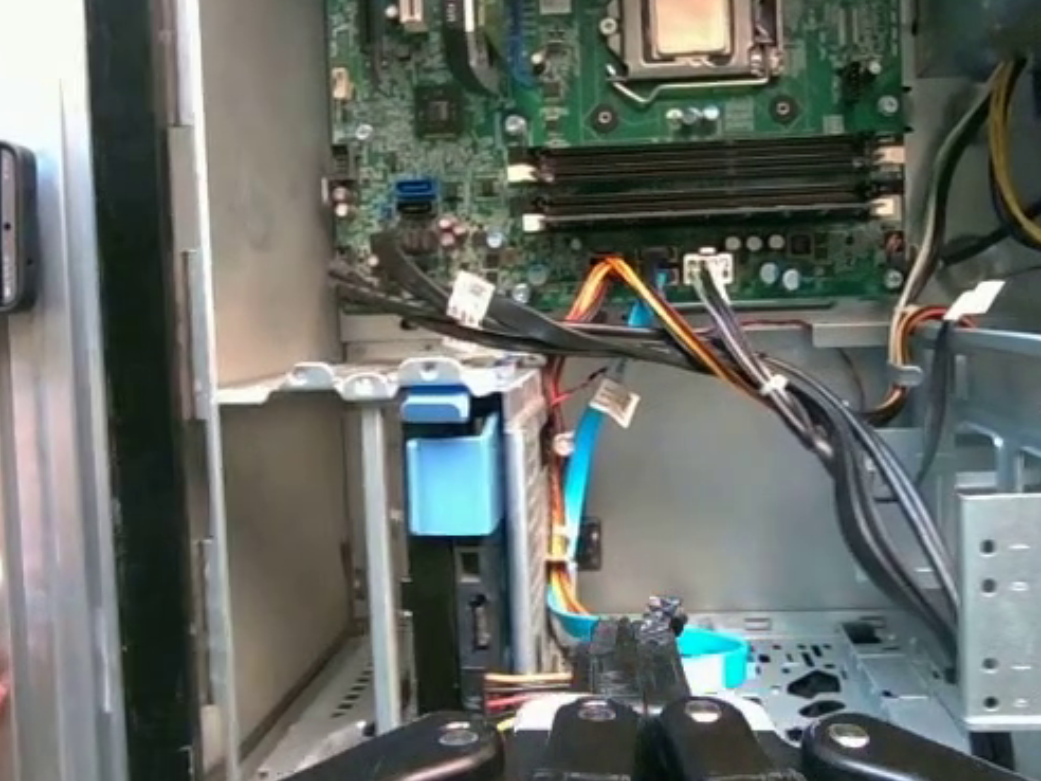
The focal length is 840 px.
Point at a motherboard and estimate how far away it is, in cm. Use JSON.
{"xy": [616, 20], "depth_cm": 35.3}
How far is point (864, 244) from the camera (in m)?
0.352
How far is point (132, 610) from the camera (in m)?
0.213
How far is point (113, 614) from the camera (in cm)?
21.5
